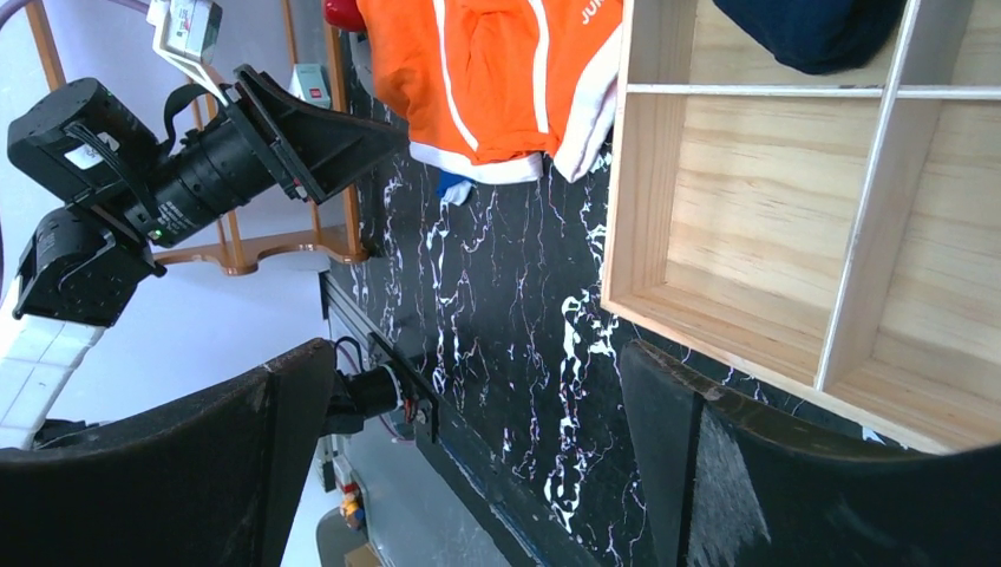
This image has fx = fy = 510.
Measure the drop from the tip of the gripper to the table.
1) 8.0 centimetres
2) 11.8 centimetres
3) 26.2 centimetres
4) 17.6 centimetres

4)

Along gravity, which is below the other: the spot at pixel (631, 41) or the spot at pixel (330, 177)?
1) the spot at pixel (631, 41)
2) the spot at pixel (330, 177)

1)

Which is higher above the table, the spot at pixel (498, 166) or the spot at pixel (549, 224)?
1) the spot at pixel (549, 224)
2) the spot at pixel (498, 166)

2)

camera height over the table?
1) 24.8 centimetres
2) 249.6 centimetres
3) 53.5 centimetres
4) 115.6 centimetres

1)

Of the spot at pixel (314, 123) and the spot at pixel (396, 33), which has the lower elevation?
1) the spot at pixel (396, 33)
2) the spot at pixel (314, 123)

1)

